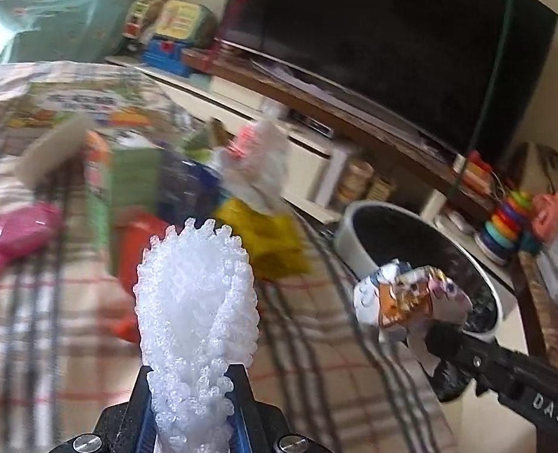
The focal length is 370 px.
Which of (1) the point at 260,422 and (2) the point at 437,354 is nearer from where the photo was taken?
(1) the point at 260,422

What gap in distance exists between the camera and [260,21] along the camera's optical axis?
1.403 metres

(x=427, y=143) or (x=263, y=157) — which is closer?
(x=263, y=157)

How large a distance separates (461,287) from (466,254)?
40mm

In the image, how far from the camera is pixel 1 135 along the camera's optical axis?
31.0 cm

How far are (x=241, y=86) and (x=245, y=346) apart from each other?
1.355m

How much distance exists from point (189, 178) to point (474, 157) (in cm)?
115.4

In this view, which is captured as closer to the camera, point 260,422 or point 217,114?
point 260,422

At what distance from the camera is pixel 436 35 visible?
1.096 metres

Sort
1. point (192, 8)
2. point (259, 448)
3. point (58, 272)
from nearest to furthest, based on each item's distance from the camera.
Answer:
1. point (259, 448)
2. point (58, 272)
3. point (192, 8)

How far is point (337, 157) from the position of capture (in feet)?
4.083

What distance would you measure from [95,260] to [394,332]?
0.194 meters

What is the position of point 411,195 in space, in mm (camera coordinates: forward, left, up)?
(1424, -538, 137)

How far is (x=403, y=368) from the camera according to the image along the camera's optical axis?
0.833 feet

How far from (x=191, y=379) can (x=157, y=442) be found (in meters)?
0.025

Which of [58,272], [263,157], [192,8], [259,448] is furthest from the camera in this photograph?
[192,8]

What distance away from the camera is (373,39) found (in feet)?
4.011

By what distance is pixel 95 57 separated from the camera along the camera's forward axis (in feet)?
4.935

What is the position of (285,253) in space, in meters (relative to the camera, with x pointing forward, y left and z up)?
(0.238, -0.004, -0.017)

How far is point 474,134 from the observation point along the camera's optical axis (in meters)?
1.046

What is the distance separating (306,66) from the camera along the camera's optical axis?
1.387m

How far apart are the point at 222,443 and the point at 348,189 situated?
1.246 metres

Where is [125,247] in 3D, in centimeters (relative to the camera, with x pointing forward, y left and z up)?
(20.3, 9.0, -1.1)
